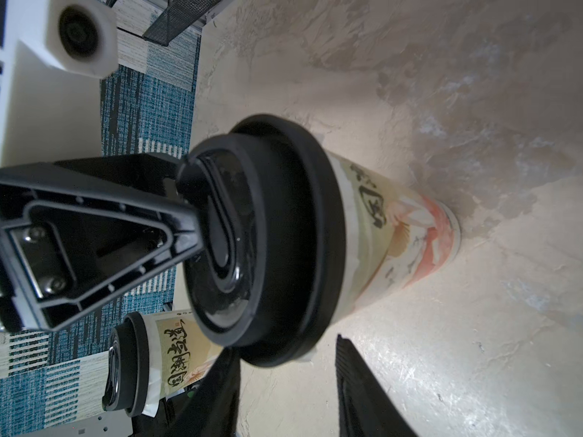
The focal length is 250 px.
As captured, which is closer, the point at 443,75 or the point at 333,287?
the point at 333,287

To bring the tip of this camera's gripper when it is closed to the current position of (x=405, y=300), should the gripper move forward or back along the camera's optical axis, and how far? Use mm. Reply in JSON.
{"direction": "forward", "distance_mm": 130}

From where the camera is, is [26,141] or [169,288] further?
[169,288]

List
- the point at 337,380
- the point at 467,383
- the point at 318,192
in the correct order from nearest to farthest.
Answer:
the point at 318,192, the point at 337,380, the point at 467,383

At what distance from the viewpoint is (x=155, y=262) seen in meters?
0.118

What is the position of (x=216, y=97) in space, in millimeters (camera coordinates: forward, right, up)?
(523, -160, 243)

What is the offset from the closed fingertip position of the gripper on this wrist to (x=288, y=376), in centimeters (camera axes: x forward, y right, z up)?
(23.8, -0.4, -14.9)

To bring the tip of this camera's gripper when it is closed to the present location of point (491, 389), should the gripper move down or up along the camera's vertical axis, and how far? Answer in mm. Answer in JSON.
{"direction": "down", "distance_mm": 65}

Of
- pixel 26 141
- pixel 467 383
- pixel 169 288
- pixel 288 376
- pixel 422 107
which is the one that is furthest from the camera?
pixel 169 288

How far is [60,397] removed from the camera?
2.037 feet

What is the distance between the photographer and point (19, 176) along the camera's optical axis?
0.094 meters

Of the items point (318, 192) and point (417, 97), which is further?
point (417, 97)

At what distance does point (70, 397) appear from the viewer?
2.086 ft

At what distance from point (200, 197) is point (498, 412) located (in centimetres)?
24.1

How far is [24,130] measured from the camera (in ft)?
0.379

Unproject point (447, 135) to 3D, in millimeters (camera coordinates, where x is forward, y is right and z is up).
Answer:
(203, 128, 64)

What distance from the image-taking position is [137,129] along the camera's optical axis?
0.612 metres

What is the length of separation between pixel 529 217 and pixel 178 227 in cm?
21.7

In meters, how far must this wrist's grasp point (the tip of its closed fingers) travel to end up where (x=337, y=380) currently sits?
0.020

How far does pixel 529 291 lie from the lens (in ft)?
0.544

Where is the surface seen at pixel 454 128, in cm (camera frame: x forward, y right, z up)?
(20.0, 13.2, 6.8)

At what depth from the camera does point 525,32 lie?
0.558 ft

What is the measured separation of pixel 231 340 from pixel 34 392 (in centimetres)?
85.5

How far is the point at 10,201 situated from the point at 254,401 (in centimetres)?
40.4

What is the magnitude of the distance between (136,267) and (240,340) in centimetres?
7.0

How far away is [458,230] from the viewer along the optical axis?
19.2 centimetres

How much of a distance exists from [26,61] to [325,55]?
0.921 ft
